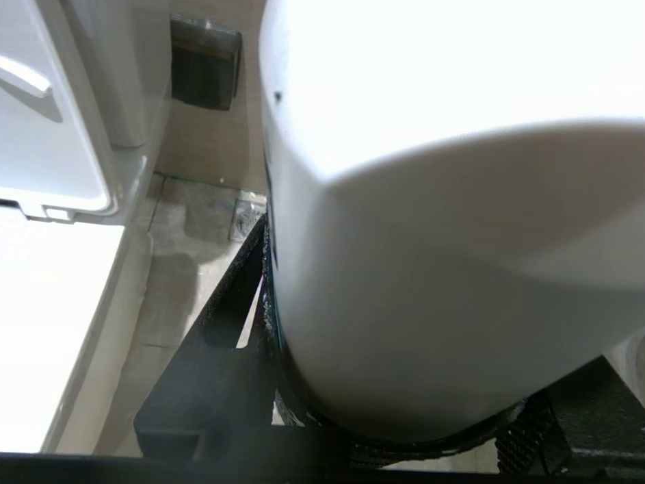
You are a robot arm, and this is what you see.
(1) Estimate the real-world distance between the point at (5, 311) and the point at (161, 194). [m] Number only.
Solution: 0.632
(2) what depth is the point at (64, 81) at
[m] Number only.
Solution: 0.334
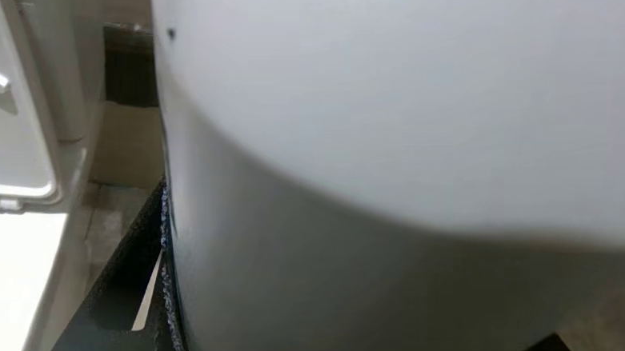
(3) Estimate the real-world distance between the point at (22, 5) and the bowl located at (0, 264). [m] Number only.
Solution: 0.265
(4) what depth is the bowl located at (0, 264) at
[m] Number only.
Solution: 0.497
